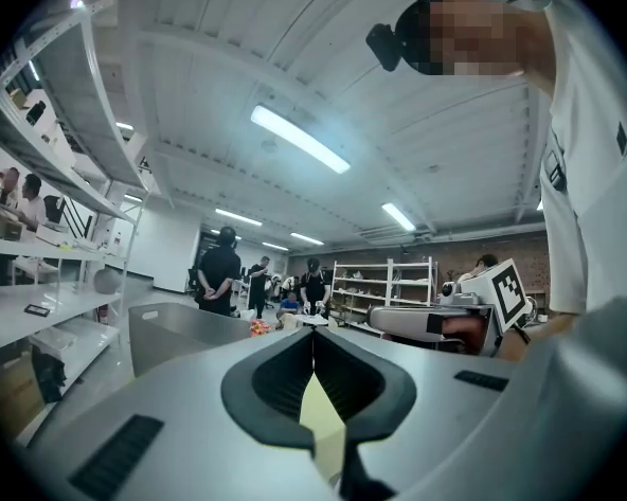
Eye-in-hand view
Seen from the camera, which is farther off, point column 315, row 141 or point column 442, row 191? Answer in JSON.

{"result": "point column 442, row 191"}

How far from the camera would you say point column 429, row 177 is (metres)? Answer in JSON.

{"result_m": 2.10}

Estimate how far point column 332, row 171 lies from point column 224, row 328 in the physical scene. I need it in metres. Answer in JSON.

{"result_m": 2.62}

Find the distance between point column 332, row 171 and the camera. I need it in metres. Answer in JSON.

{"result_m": 2.49}

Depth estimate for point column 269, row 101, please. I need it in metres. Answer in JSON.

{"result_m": 1.37}

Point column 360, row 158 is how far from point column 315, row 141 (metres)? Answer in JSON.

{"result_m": 0.92}

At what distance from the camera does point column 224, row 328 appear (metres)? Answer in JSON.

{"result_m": 0.55}

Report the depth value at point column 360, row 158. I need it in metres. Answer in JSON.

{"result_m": 2.10}

